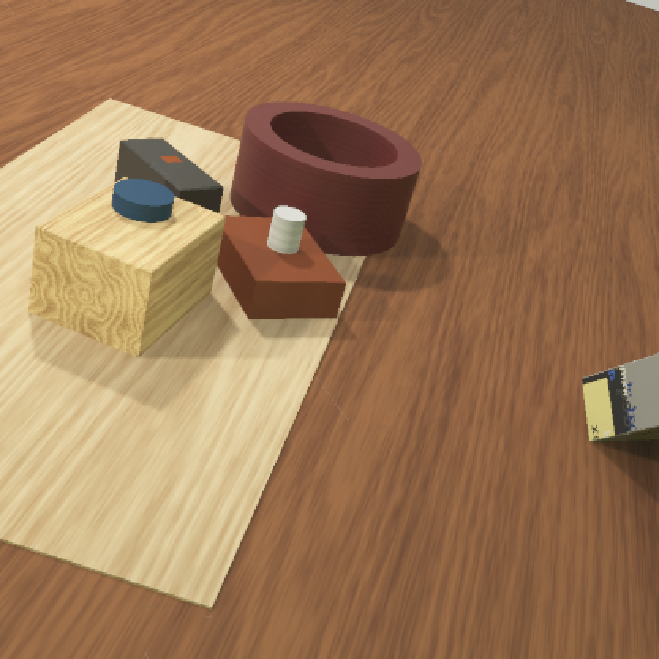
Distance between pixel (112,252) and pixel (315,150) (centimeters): 23.4 centimetres
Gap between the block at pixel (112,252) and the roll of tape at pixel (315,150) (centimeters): 8.0 centimetres
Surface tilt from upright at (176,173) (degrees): 89 degrees
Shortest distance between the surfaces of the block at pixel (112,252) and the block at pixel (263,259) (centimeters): 1.1 centimetres
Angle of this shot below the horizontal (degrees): 30 degrees
